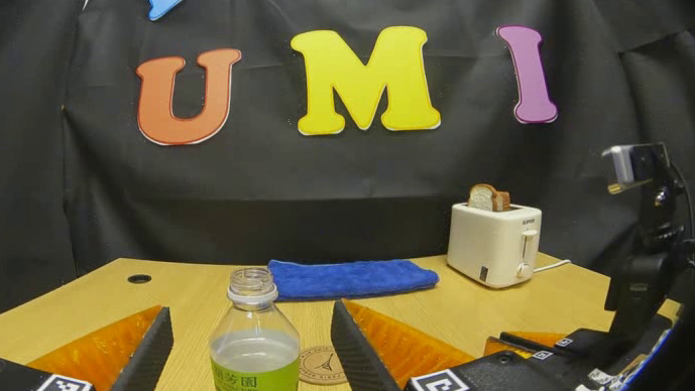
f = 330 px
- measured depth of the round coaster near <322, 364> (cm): 32.5
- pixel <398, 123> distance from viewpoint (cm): 69.9
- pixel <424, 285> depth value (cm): 54.2
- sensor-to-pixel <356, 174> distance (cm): 69.0
